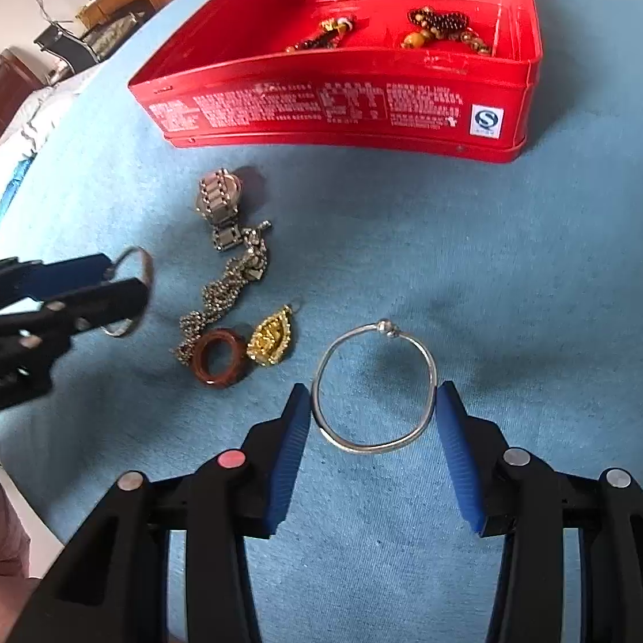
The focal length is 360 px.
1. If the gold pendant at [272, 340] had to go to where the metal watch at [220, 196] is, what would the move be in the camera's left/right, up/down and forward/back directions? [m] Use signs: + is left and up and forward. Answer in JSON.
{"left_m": 0.039, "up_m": 0.075, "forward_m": 0.023}
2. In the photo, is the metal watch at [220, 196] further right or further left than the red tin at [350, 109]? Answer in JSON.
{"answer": "left"}
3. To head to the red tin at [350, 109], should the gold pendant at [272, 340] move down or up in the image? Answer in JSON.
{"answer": "up"}
